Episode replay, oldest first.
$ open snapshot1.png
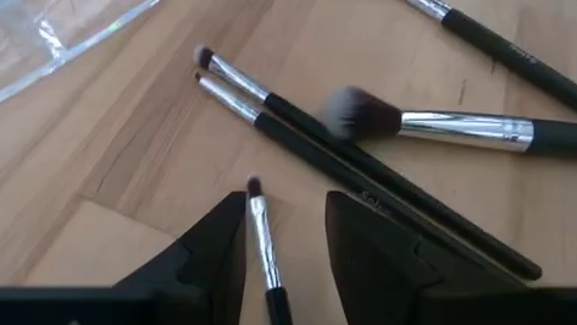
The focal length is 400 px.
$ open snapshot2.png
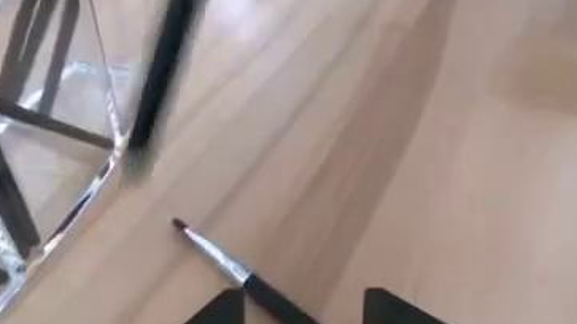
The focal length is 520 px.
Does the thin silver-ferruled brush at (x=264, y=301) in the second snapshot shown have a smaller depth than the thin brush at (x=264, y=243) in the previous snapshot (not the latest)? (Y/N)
N
